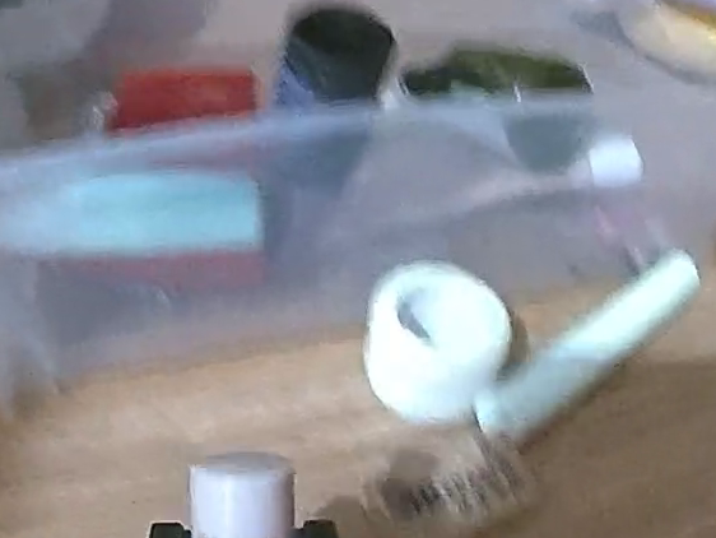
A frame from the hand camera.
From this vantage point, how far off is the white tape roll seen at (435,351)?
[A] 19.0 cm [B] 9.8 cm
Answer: A
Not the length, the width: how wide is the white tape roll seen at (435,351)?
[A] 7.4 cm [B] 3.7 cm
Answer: B
